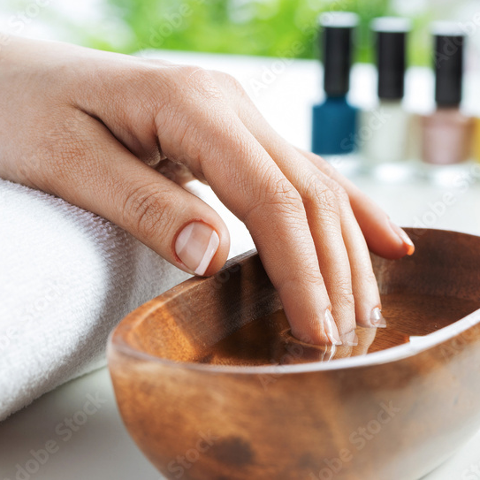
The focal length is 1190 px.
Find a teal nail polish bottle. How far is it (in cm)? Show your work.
Position in the image: (336, 86)
Edge pixels: (332, 153), (339, 11)
Size in the image = √((339 - 332)² + (153 - 11)²) = 142 px
Physical size ≈ 6.7 cm
Distance from the camera = focal length × physical size / size in the image = 1190 × 6.7 / 142 = 56.1 cm
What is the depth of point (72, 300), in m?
0.330
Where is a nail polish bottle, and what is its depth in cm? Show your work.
Position in the image: (389, 108)
Edge pixels: (385, 180), (391, 18)
Size in the image = √((391 - 385)² + (180 - 18)²) = 162 px
Physical size ≈ 7.7 cm
Distance from the camera = focal length × physical size / size in the image = 1190 × 7.7 / 162 = 56.6 cm
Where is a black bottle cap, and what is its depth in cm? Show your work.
Position in the image: (337, 50)
Edge pixels: (335, 96), (339, 11)
Size in the image = √((339 - 335)² + (96 - 11)²) = 85 px
Physical size ≈ 4.0 cm
Distance from the camera = focal length × physical size / size in the image = 1190 × 4.0 / 85 = 56.0 cm
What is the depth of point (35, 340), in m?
0.323
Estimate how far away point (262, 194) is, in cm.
34.0
